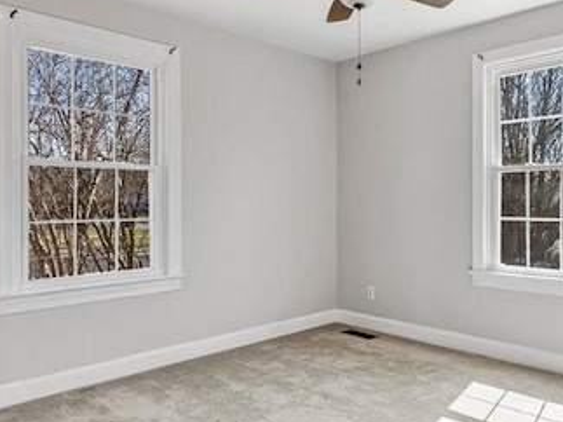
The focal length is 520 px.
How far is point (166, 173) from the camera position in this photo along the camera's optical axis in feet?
13.6

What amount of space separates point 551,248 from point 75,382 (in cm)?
344

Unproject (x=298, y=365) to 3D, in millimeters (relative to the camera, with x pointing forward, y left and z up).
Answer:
(3929, -153, -1160)

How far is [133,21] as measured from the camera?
399 cm

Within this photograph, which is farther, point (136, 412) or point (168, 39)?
point (168, 39)

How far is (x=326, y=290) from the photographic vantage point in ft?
17.1

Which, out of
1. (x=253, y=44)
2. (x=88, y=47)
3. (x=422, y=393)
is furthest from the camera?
(x=253, y=44)

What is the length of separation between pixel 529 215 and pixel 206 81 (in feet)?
9.07

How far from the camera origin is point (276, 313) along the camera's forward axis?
4.81 metres

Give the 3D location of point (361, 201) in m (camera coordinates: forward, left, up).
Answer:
(5.01, -0.80, 0.09)

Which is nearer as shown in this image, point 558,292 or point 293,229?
point 558,292

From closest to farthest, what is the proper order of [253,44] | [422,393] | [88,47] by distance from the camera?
[422,393]
[88,47]
[253,44]

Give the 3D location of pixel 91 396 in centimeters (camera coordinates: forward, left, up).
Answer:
(353, 116, -117)

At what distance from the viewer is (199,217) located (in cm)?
435

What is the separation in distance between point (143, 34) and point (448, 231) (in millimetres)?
2797

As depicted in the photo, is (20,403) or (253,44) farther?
(253,44)

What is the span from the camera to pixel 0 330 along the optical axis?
11.4ft

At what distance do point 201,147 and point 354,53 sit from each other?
5.73 ft

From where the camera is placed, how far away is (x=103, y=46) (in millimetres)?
3860

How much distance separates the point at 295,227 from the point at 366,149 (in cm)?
102

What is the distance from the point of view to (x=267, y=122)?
4.74 meters

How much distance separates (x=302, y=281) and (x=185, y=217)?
1357 mm

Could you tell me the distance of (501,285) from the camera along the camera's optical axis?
3.79 m
